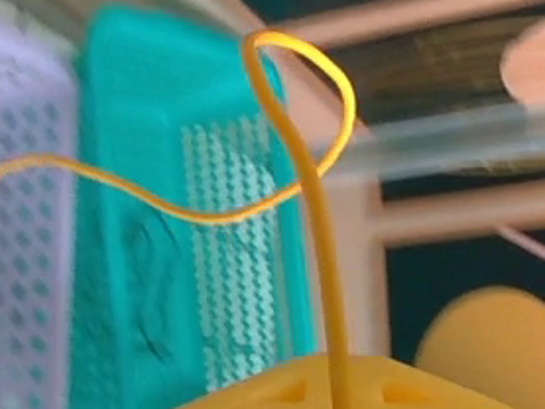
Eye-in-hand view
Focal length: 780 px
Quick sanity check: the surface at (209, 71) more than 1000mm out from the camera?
nope

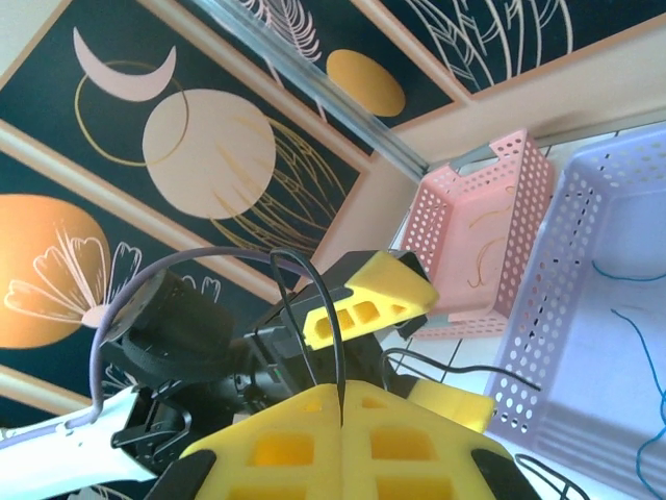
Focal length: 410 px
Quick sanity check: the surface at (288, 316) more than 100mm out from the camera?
yep

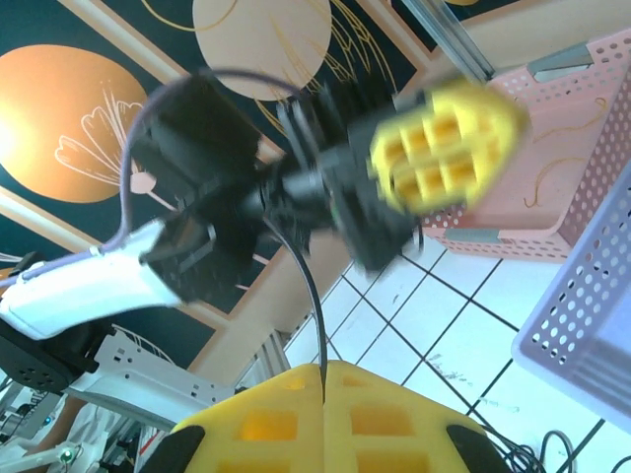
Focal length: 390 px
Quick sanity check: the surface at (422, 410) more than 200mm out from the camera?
nope

